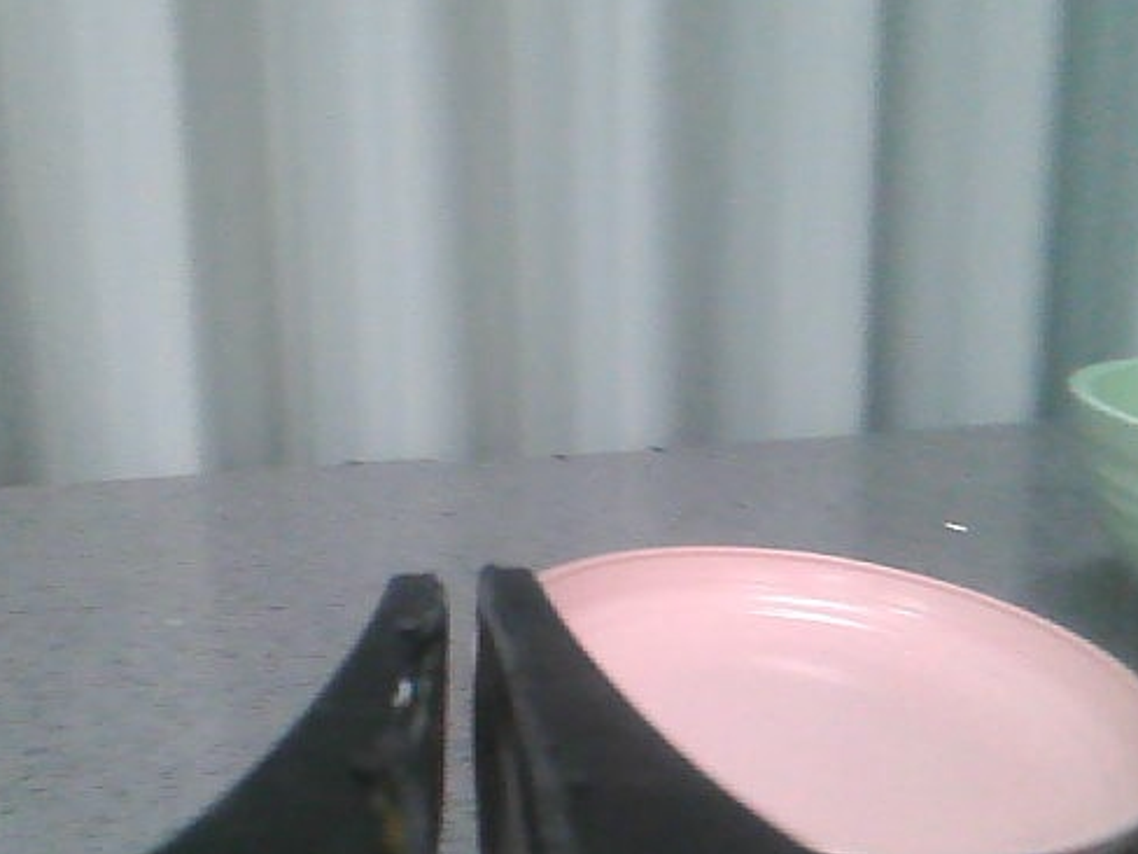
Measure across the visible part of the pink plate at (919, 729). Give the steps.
Real size ~ 20.2 cm
Opposite edges: (578, 560), (1133, 837)
Apparent size = sqrt((1133 - 578)**2 + (837 - 560)**2) = 620 px
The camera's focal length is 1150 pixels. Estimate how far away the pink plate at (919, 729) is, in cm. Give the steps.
Depth = focal length * real size / apparent size = 1150 * 20.2 / 620 = 37.5 cm
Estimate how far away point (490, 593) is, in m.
0.110
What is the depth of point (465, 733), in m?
0.110
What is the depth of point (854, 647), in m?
0.432
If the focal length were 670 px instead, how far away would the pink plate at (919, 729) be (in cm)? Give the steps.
Depth = focal length * real size / apparent size = 670 * 20.2 / 620 = 21.8 cm
